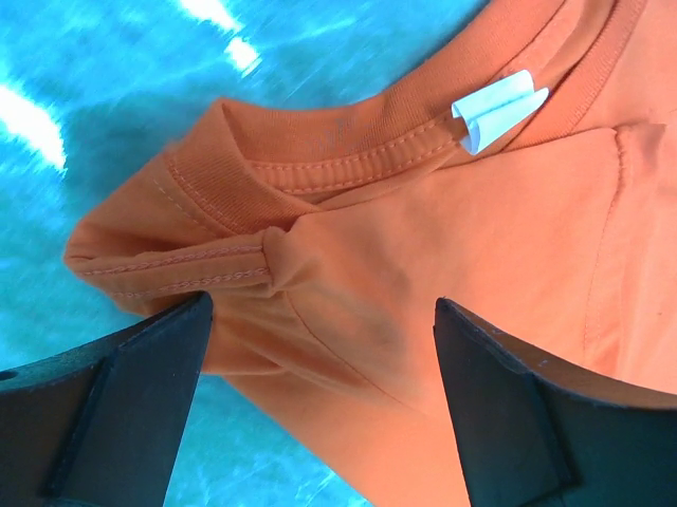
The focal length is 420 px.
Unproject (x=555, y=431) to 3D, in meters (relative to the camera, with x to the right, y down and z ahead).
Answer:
(0.035, 0.028, 0.066)

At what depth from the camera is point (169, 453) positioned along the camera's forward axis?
116 mm

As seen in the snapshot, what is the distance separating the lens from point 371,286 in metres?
0.168

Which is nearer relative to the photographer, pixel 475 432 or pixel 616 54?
pixel 475 432

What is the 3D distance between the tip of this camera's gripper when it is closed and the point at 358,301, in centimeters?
2.2

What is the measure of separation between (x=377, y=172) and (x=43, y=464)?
0.409 ft

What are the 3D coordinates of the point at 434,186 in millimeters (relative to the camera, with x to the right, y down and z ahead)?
(39, -28, 164)

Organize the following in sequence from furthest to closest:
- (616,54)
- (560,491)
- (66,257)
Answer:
(616,54) > (66,257) > (560,491)

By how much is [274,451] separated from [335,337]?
0.238ft

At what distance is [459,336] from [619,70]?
0.466 ft

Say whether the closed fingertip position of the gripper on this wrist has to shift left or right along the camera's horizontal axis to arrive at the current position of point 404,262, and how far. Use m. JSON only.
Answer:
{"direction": "right", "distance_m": 0.034}

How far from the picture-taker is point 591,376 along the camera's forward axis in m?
0.080

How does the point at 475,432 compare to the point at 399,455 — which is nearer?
the point at 475,432

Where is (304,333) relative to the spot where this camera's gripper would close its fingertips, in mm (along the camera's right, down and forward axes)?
(-7, 13, 15)

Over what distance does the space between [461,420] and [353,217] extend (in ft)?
0.258

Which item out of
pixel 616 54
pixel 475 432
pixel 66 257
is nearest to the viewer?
pixel 475 432

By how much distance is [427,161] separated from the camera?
0.156 meters

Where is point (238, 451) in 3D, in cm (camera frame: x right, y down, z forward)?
(-4.5, 9.0, 19.0)

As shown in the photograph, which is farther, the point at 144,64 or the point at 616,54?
the point at 616,54

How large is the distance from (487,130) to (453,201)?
0.033m

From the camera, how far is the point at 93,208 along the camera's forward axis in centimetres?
12.9

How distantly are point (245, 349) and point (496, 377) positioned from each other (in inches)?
3.98

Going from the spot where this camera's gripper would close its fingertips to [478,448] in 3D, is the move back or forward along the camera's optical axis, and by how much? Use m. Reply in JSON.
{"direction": "back", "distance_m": 0.047}

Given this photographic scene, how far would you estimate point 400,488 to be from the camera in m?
0.232

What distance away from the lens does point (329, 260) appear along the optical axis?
0.154 metres

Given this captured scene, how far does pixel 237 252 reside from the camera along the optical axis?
0.443 feet

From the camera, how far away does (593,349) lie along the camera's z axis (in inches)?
9.45
